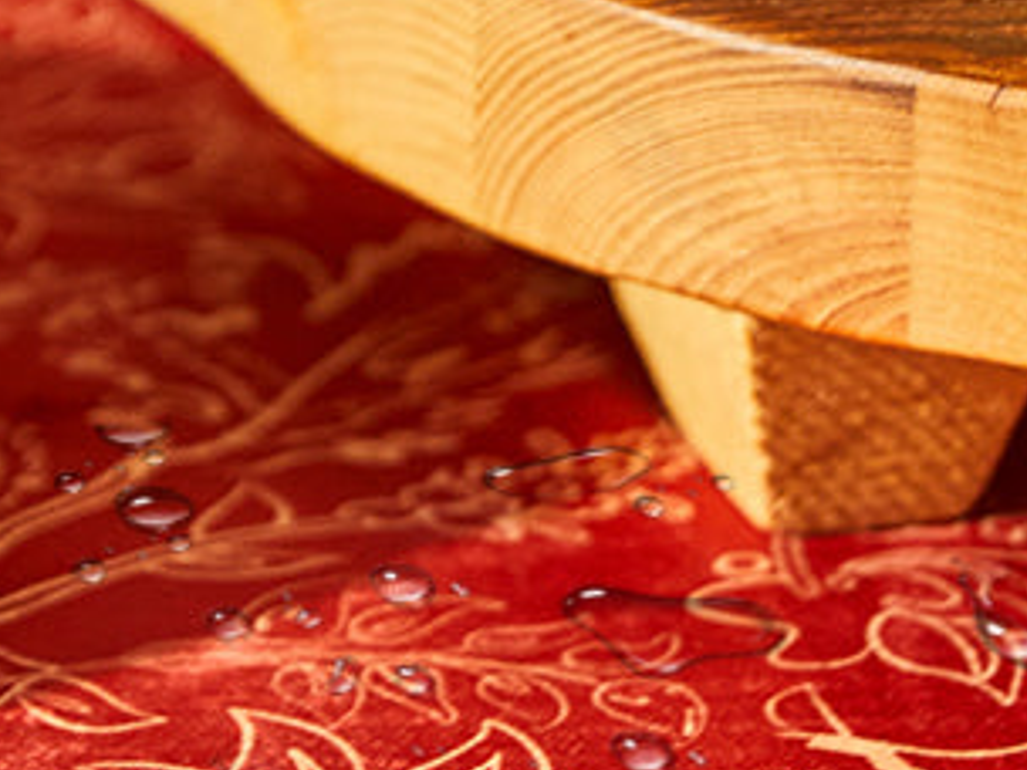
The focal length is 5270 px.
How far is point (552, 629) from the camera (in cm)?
66.6
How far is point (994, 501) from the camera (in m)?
0.697
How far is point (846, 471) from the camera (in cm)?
68.1
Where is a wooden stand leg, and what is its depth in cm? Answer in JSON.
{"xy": [822, 413], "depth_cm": 67.4}
